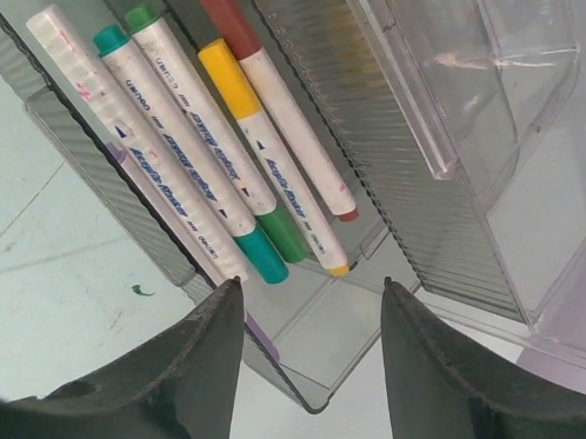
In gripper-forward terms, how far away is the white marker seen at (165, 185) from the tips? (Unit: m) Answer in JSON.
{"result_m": 0.052}

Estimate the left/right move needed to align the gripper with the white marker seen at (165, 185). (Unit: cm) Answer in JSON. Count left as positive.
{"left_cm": 5.5}

